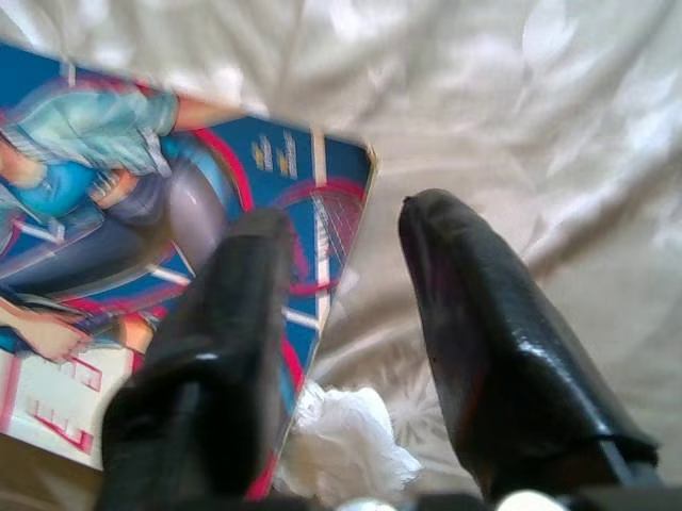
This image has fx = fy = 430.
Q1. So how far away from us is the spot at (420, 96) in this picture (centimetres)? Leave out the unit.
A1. 21.1

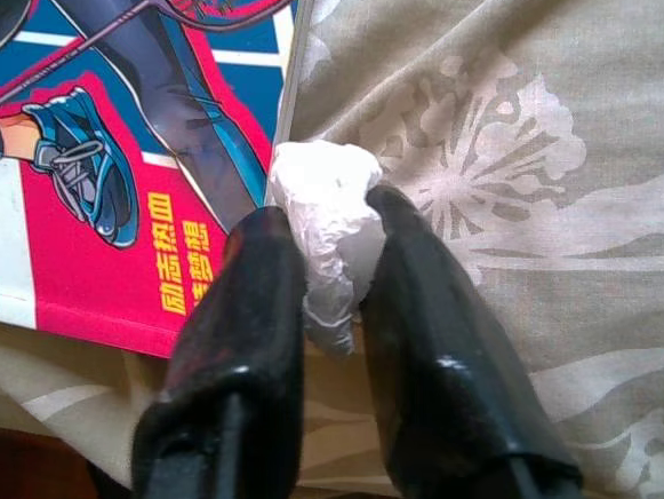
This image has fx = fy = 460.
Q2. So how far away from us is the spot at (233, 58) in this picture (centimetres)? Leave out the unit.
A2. 11.1

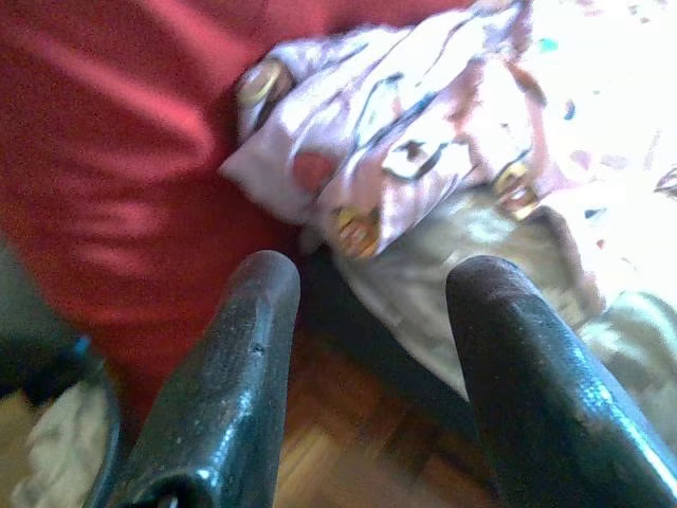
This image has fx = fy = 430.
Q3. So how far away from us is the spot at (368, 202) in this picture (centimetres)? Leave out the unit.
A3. 51.3

